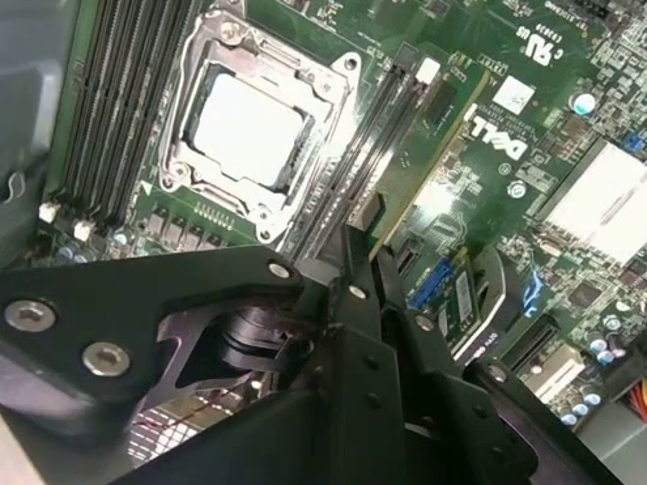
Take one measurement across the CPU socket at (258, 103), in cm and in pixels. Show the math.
True size: about 8.2 cm
Opposite edges: (207, 197), (290, 46)
Size in the image = sqrt((290 - 207)^2 + (197 - 46)^2) = 172 px
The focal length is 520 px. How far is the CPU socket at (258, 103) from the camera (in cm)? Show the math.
Depth = focal length * true size / size in the image = 520 * 8.2 / 172 = 24.8 cm
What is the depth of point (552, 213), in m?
0.226
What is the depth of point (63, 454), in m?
0.068
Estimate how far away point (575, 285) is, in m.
0.255
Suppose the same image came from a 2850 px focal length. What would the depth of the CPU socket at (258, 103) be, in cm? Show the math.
Depth = focal length * true size / size in the image = 2850 * 8.2 / 172 = 135.9 cm
